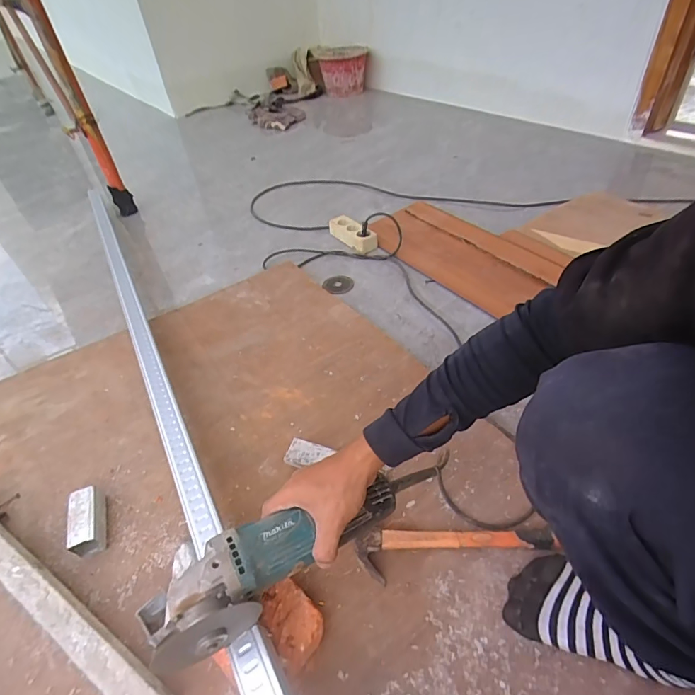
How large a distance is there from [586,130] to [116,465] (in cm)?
196.1

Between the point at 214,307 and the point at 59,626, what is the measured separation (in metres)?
0.642

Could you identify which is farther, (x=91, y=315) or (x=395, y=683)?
(x=91, y=315)

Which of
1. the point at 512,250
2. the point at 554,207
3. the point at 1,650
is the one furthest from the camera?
the point at 554,207

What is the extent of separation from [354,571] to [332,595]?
3.9cm

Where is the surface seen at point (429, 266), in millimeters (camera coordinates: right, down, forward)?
(209, -205, 1082)

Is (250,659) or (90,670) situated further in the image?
(90,670)

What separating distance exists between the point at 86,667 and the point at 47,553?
20.2 cm

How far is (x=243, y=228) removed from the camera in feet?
4.484

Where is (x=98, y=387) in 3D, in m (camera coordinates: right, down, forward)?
(-0.473, 0.076, 0.811)

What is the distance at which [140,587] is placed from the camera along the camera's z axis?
55.9cm

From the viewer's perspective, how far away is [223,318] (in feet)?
3.116

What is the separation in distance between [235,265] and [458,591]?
0.933m

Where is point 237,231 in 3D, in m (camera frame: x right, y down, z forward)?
(-0.350, -0.370, 1.358)

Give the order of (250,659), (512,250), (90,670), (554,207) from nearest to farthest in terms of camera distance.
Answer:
(250,659)
(90,670)
(512,250)
(554,207)

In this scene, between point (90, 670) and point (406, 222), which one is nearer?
point (90, 670)

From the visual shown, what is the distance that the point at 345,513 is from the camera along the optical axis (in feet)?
1.391

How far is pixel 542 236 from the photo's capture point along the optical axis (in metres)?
1.069

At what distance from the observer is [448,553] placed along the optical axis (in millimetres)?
554

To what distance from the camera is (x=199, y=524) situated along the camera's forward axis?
0.523 meters

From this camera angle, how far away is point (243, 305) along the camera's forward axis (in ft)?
3.229

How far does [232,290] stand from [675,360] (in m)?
0.938

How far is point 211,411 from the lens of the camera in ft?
2.466
